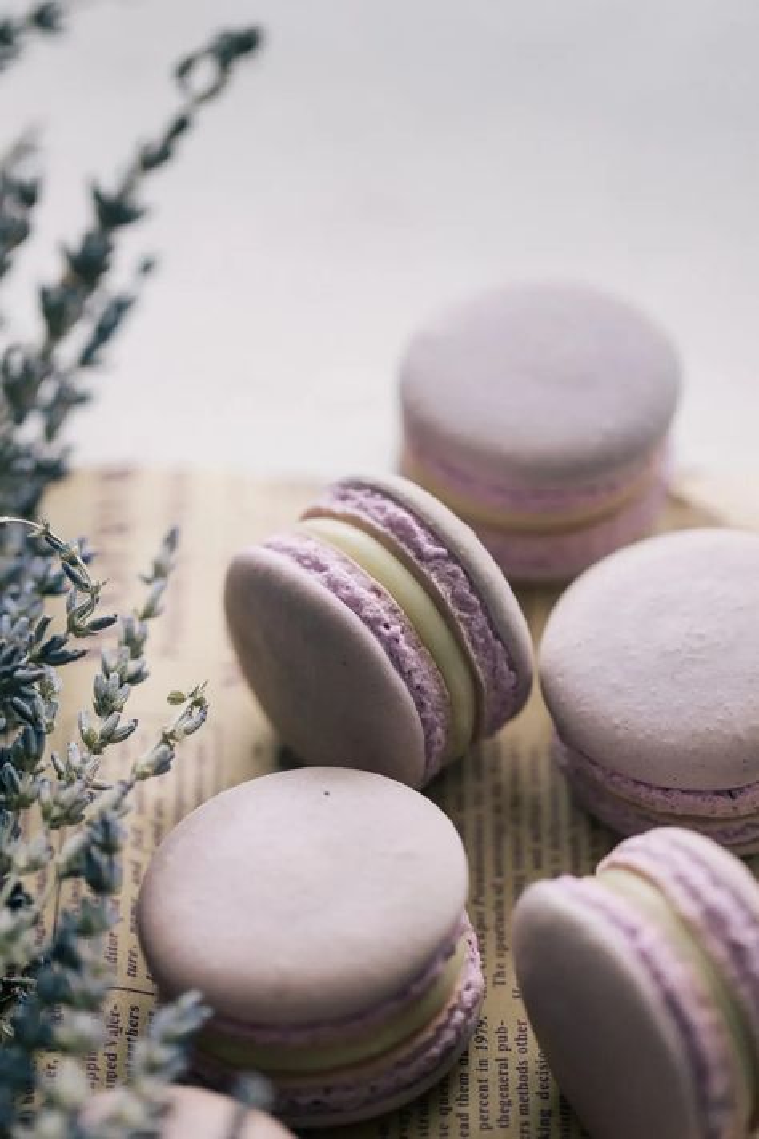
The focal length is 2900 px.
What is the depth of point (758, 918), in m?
0.370
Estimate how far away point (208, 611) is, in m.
0.468
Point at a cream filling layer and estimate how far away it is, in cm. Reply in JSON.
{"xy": [349, 1048], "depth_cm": 38.5}
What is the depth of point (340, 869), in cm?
39.0
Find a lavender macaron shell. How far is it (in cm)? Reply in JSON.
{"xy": [538, 385], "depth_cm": 47.1}
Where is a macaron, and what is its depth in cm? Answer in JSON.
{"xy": [380, 633], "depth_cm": 41.1}
